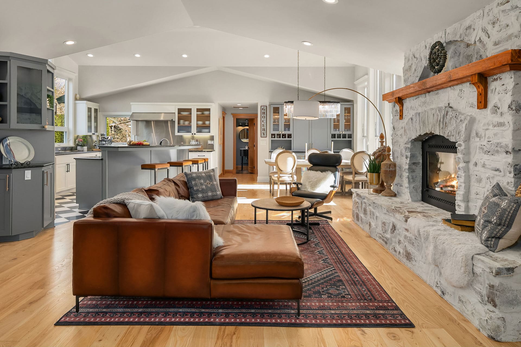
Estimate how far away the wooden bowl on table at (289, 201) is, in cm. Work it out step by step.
Opposite edges: (275, 200), (304, 200)
Actual span ≈ 34.3 cm
Apparent span = 304 − 275 = 29 px
Focal length ≈ 360 px
Distance from the camera = focal length × actual span ÷ apparent span = 360 × 34.3 ÷ 29 = 425.8 cm
